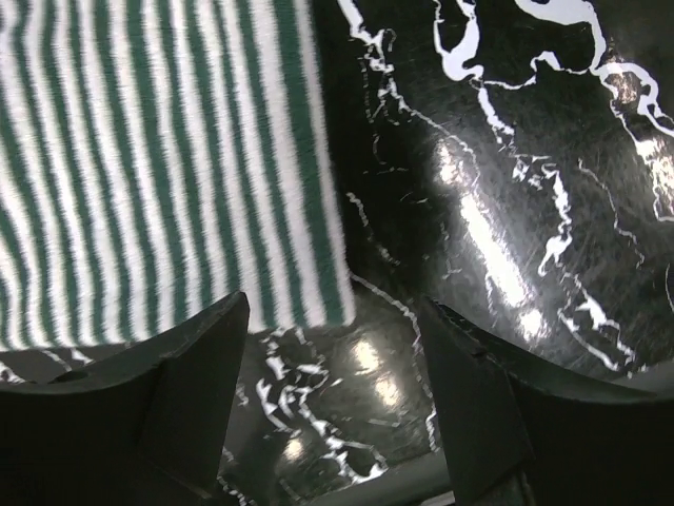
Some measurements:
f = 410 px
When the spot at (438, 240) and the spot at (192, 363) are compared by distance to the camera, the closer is the spot at (192, 363).
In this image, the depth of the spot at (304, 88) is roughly 8 inches.
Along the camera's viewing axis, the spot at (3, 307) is 9 inches out.
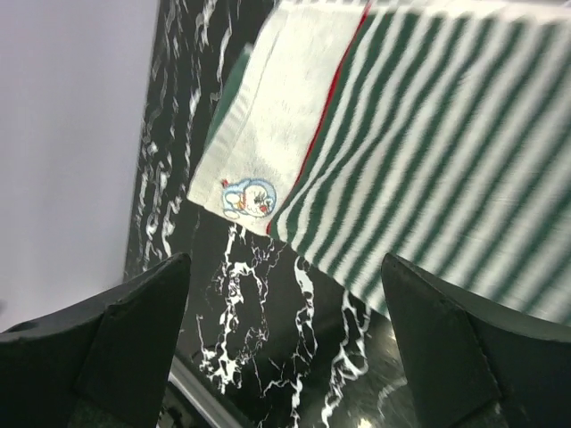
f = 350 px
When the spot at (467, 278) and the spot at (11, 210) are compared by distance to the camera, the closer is the spot at (467, 278).
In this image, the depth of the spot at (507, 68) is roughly 8 inches.
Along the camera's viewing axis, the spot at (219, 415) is 16 inches out.
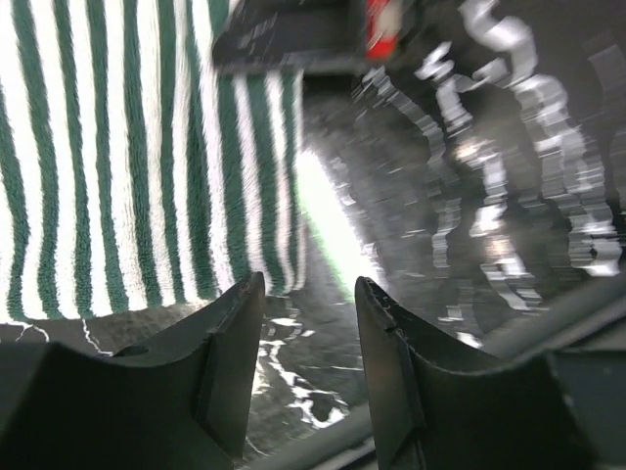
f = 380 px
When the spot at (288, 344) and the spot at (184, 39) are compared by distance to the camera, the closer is the spot at (184, 39).
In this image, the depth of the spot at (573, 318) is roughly 10 inches.
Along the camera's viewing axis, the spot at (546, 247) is 10 inches out.
